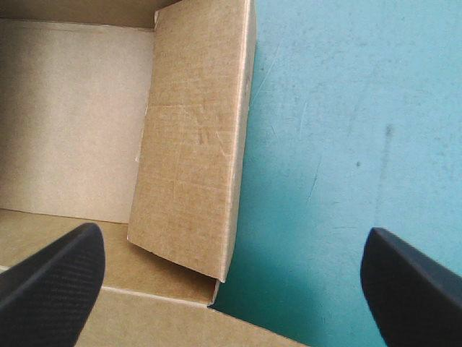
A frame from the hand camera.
1. Please say if the box @ (97, 126) is on the left or right of the tool.
left
2. What distance along the pointing axis separates the jaws from the box @ (97, 126) in inches? No need to be exact. Digits only.
8
